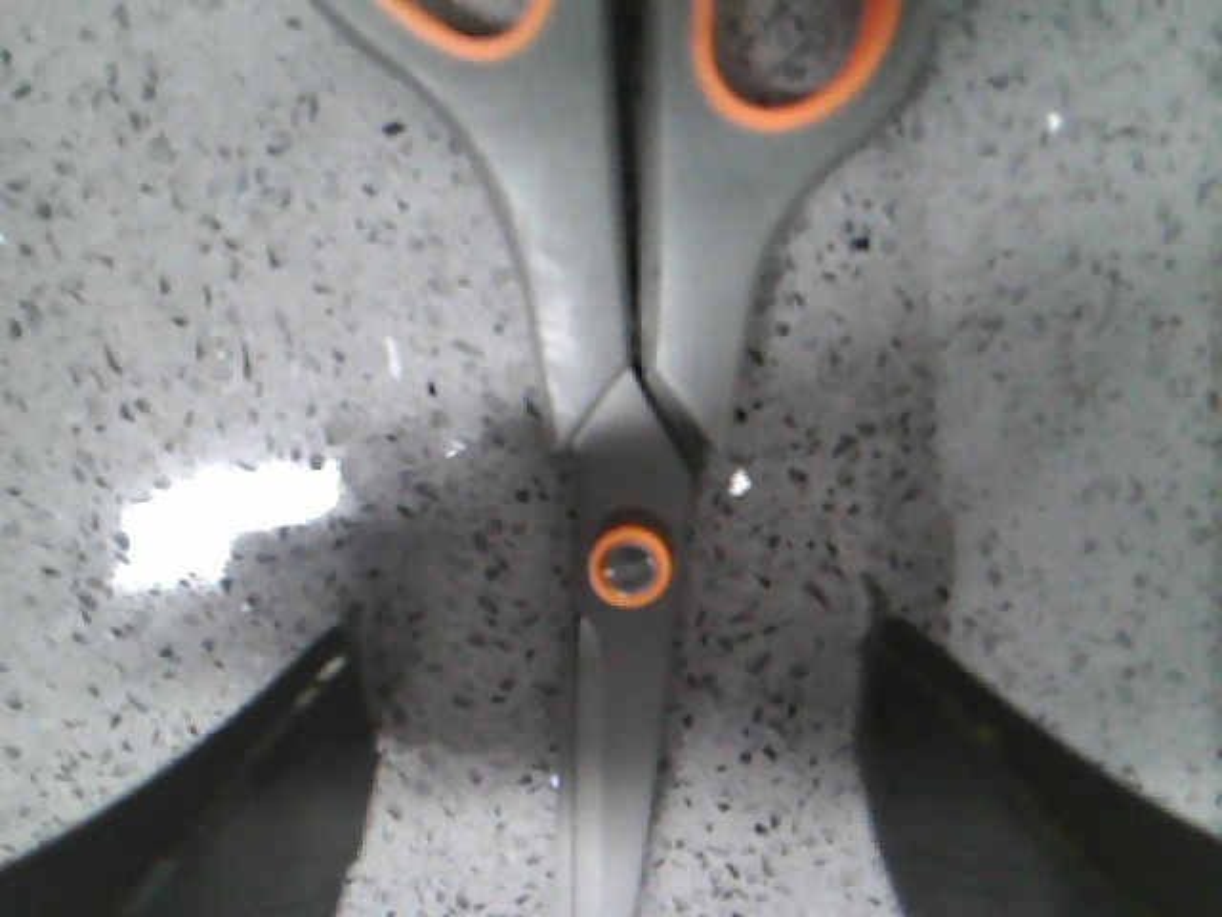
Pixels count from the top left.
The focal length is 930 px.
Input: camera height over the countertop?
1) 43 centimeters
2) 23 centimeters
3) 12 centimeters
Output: 3
